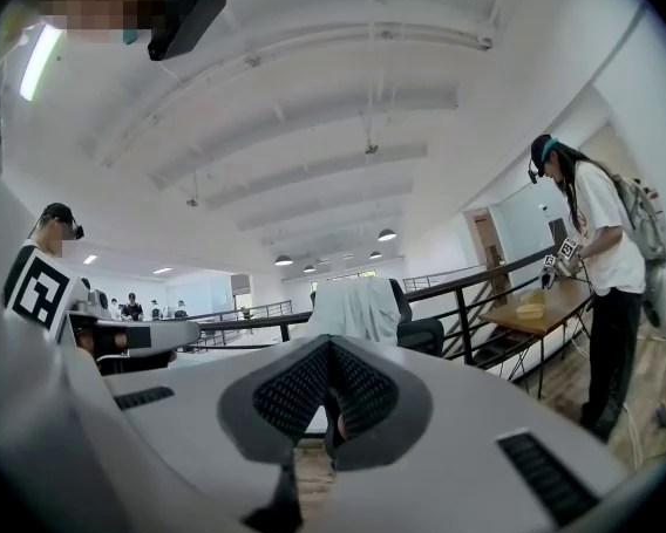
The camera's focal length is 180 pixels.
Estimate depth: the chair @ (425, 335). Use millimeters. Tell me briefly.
The estimated depth of the chair @ (425, 335) from the camera is 510 mm.
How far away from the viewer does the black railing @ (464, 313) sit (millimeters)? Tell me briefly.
The estimated depth of the black railing @ (464, 313) from the camera is 1239 mm.
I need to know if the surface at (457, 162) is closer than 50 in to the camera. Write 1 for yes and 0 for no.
0
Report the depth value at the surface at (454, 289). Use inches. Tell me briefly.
From where the picture was taken, the surface at (454, 289) is about 50.9 in away.
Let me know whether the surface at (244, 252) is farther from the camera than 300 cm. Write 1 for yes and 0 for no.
1
